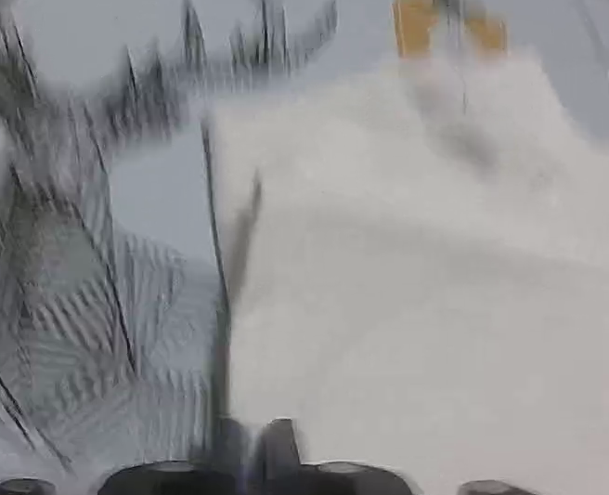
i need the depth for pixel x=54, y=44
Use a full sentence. Pixel x=54, y=44 has a depth from the camera of 0.228 m.
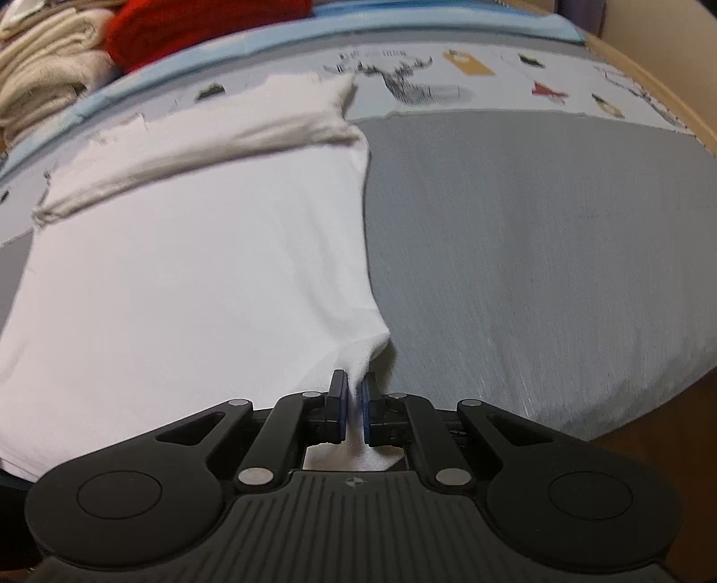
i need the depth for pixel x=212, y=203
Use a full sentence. Pixel x=212, y=203 has a depth from the camera of 0.287 m.
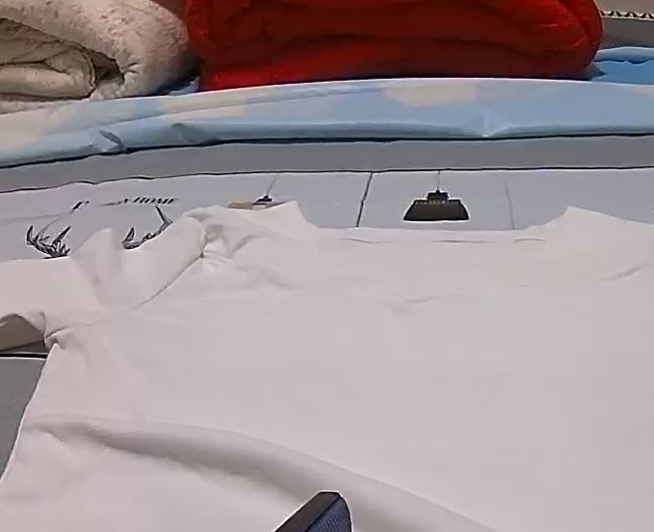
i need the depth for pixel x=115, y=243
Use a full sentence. Pixel x=115, y=243 has a depth from the camera of 0.636 m.
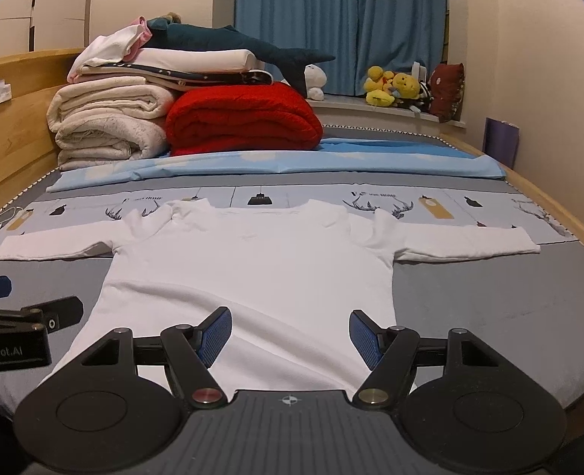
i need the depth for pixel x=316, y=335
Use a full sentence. Pixel x=316, y=335 has a depth from the camera of 0.326 m.
